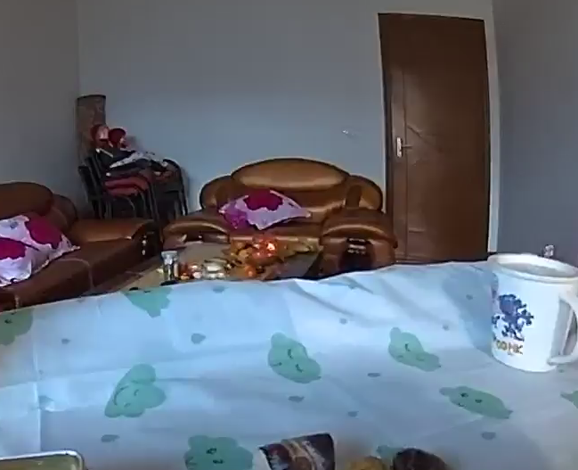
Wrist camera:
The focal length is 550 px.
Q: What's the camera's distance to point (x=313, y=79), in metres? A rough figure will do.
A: Roughly 4.38 m from the viewpoint.
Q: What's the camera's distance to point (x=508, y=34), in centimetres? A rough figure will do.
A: About 382 cm.
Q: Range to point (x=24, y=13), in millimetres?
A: Maybe 3755 mm.
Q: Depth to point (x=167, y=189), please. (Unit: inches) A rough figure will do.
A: Approximately 170 in.
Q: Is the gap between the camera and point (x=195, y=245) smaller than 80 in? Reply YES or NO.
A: NO
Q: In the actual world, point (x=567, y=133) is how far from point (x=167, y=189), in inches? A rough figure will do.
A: 117 in or so.
